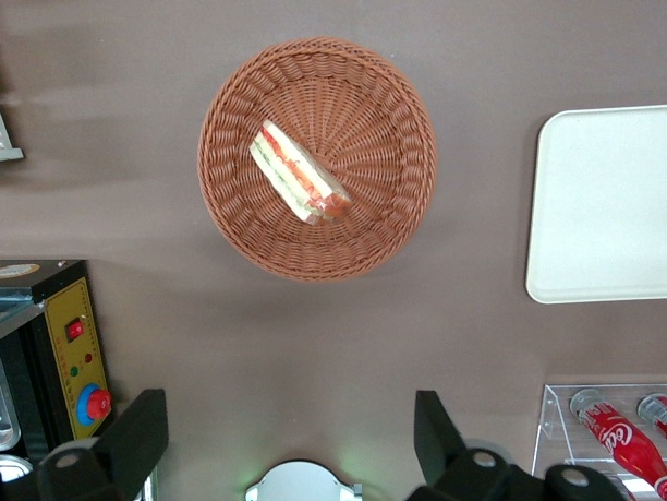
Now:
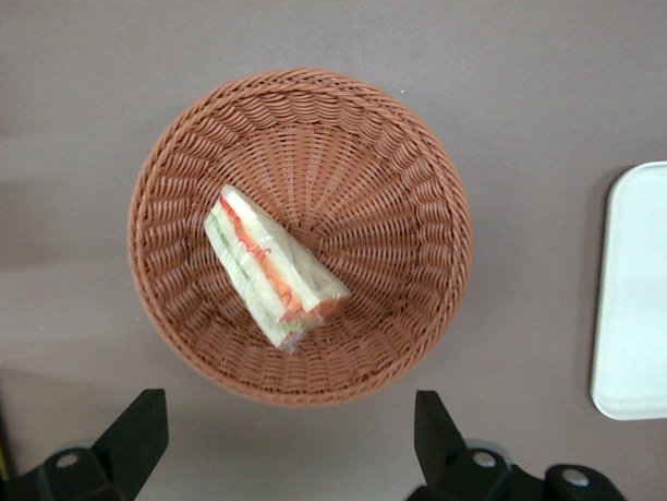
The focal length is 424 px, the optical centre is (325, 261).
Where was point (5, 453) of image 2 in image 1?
[96, 324]
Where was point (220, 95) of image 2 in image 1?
[266, 55]
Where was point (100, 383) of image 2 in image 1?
[166, 271]
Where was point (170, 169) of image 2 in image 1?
[228, 107]
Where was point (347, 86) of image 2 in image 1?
[353, 50]
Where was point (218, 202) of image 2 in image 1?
[260, 133]
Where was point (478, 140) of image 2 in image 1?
[446, 92]
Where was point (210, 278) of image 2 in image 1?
[251, 191]
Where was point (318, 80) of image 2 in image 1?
[333, 45]
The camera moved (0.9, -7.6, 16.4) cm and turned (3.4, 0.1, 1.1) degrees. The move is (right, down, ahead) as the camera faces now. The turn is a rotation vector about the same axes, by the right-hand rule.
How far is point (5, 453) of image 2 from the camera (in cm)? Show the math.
Match in image 1: (96, 324)
Lens distortion: small
With the camera's turn undone = (96, 324) rotated by (-3.4, -0.1, -1.1) degrees = (94, 355)
Disparity in y = 355 − 453 = -98 px
Pixels from centre = 355 − 261 = 94 px
Depth = (focal length × move down − pixels from centre × move ahead) ÷ disparity = (424 × (-7.6) − 94 × 16.4) ÷ (-98) = (-3222.4 − 1541.6) ÷ (-98) = -4764 ÷ (-98) = 48.6 cm
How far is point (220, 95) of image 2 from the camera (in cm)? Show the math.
Match in image 1: (266, 55)
Lens distortion: small
With the camera's turn undone = (266, 55) rotated by (-3.4, -0.1, -1.1) degrees = (263, 86)
Disparity in x = 263 − 220 = 43 px
Pixels from centre = 263 − 325 = -62 px
Depth = (focal length × move right − pixels from centre × move ahead) ÷ disparity = (424 × 0.9 − (-62) × 16.4) ÷ 43 = (381.6 − (-1016.8)) ÷ 43 = 1398.4 ÷ 43 = 32.5 cm
